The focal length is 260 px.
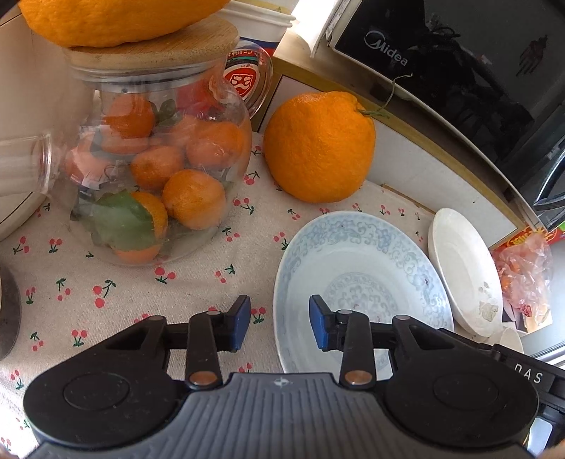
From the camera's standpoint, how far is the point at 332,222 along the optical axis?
0.201 m

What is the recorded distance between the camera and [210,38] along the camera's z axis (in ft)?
0.266

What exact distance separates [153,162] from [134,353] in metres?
0.092

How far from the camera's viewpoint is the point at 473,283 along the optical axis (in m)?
0.295

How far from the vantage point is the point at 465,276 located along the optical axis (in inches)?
11.56

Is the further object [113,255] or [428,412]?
[113,255]

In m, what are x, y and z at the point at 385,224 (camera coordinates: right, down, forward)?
(0.094, -0.014, 0.222)

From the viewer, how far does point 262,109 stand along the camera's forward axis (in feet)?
0.850

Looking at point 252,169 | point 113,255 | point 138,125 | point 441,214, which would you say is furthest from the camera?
point 441,214

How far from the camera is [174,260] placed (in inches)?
6.35

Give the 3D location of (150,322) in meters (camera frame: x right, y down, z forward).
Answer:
(-0.049, 0.031, 0.087)

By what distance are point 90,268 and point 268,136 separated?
17.1 cm

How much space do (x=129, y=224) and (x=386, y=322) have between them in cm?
20.0

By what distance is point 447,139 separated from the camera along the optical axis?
0.920 feet

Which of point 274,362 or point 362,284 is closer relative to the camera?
point 274,362

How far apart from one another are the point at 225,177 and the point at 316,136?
0.241 feet

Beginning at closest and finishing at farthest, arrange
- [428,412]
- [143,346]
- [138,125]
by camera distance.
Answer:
1. [428,412]
2. [143,346]
3. [138,125]

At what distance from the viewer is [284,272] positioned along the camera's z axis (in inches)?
6.35

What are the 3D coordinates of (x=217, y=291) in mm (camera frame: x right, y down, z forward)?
(-41, 33, 164)

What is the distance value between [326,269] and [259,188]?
0.087m

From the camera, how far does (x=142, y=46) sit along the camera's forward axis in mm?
65

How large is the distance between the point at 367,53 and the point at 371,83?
125 millimetres

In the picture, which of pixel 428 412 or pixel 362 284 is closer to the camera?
pixel 428 412
